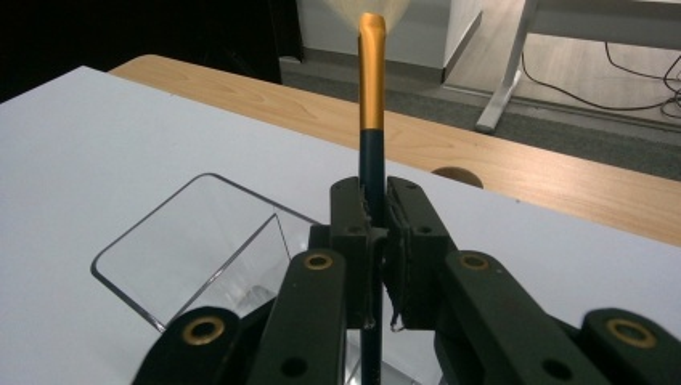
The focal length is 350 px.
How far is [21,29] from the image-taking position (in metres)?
0.78

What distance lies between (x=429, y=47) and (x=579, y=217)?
1.51m

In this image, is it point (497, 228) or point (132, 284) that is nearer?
point (132, 284)

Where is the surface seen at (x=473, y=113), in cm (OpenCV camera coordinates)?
(58.6, -35.2, 152.0)

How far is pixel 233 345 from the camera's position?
0.180ft

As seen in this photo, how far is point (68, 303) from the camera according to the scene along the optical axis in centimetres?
23.2

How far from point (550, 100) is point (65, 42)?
175.1cm

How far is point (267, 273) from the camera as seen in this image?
159 millimetres

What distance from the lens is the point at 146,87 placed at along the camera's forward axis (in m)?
0.44

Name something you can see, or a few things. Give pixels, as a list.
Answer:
- makeup brush [370, 103]

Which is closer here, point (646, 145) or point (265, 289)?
point (265, 289)

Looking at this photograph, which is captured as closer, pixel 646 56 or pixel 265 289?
pixel 265 289

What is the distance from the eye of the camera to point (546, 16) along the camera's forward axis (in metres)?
1.31

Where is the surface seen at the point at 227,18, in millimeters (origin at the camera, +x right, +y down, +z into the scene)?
(-405, -635, 1257)

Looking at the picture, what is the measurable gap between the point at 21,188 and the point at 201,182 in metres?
0.28

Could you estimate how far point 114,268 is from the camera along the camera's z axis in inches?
5.27

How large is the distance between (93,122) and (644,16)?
5.474 ft

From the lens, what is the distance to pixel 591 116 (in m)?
1.46
